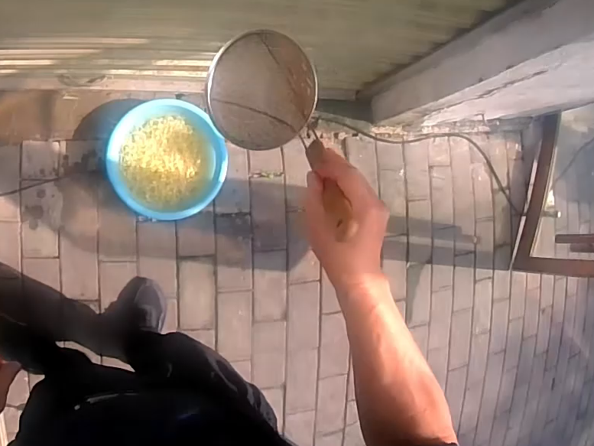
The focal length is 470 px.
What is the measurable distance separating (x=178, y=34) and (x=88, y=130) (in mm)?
555

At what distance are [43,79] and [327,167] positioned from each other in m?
1.060

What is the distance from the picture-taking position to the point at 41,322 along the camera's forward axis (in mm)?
1334

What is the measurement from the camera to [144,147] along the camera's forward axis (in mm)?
1347

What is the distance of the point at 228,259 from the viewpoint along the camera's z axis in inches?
60.70

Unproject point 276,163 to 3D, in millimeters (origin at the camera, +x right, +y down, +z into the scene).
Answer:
(-66, -196, 1546)

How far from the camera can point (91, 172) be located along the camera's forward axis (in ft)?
4.384

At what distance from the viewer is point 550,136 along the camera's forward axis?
2113mm

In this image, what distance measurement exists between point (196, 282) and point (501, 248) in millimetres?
1404

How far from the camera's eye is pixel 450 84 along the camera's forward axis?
57.12 inches

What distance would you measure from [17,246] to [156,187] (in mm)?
480

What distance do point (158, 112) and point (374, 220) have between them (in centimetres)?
108.0

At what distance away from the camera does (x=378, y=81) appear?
1.503m

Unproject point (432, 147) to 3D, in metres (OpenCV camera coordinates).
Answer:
(0.568, -0.284, 1.871)

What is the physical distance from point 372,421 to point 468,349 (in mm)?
1701

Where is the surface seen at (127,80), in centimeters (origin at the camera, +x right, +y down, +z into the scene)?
(-49.7, -41.9, 127.9)

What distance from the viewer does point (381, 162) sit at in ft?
5.816

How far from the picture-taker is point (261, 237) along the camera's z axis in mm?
1565
